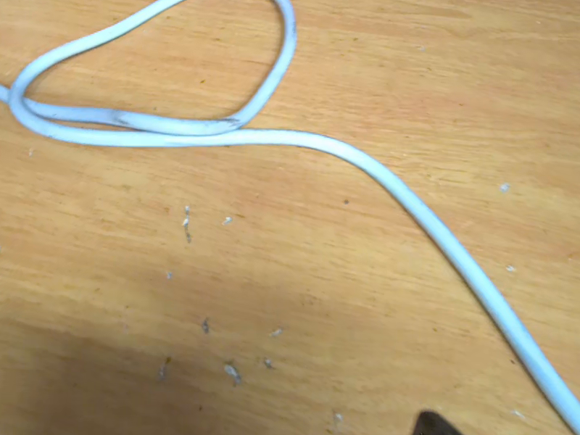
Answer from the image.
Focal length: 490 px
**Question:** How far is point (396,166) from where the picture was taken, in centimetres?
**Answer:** 25.6

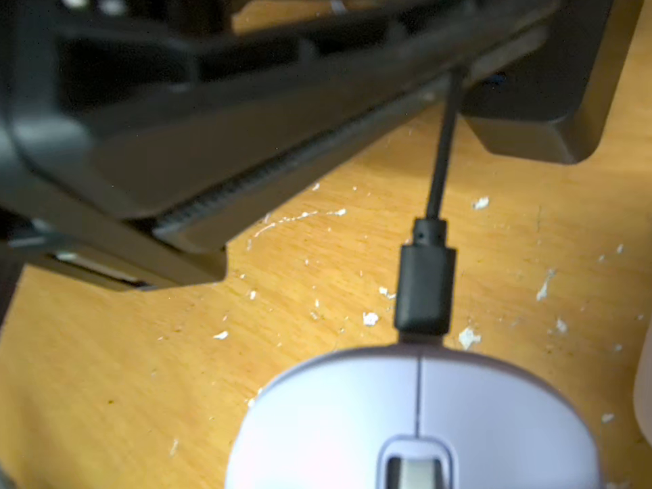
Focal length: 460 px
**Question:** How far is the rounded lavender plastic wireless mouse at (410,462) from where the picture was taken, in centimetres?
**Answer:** 6.2

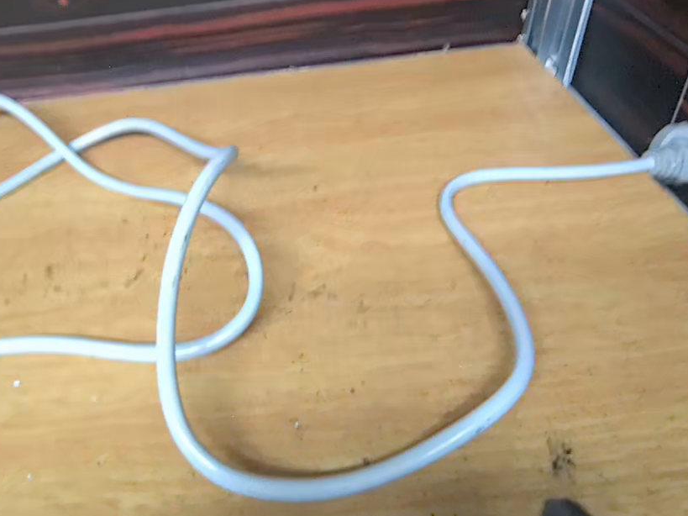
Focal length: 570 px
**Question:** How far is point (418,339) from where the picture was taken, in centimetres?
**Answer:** 25.0

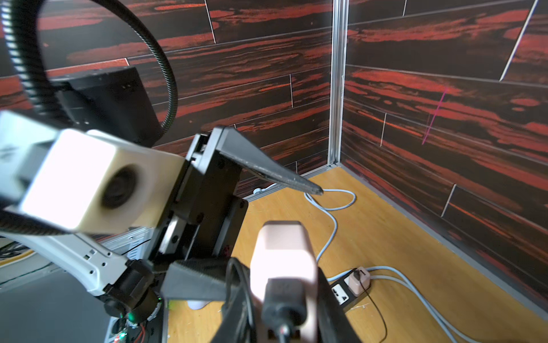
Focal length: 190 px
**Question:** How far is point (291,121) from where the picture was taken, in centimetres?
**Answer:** 75.2

